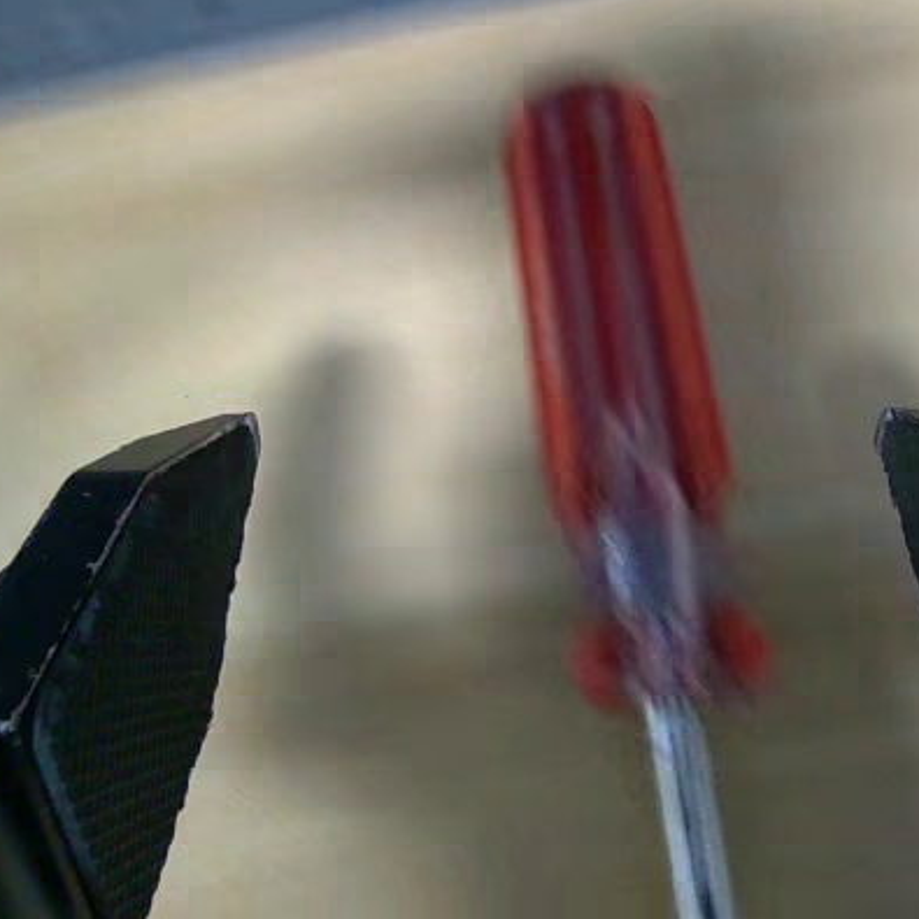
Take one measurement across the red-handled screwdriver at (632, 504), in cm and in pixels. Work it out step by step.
True size ≈ 2.1 cm
Edge pixels: (557, 518), (731, 486)
Apparent size = √((731 - 557)² + (518 - 486)²) = 177 px
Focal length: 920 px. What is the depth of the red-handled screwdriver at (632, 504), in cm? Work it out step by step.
Distance = focal length × true size / apparent size = 920 × 2.1 / 177 = 10.9 cm
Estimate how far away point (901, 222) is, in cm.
13.3
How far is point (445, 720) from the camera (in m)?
0.113
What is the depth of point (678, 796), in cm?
10.2
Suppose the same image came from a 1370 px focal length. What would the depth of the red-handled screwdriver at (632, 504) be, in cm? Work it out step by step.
Distance = focal length × true size / apparent size = 1370 × 2.1 / 177 = 16.3 cm
